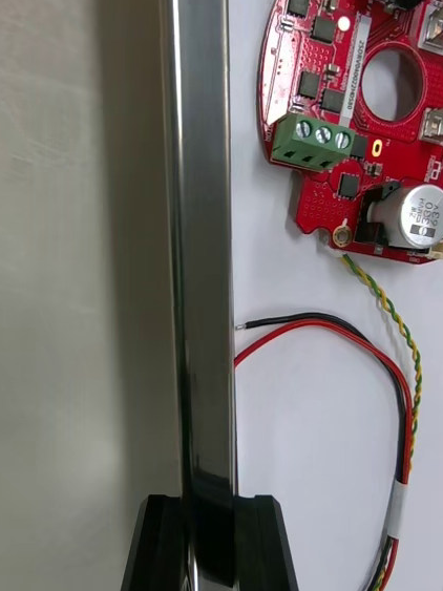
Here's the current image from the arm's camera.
[request] What's the depth to the circuit board @ (372, 108)?
[reply] 13.2 cm.
[request] Is the gap between the camera and the spot at (433, 406) smaller than 40 cm? Answer yes or no.
[reply] Yes.
[request] How far back is the spot at (381, 539) relative to the spot at (409, 124), as seen by the camera?
[reply] 4.0 cm.
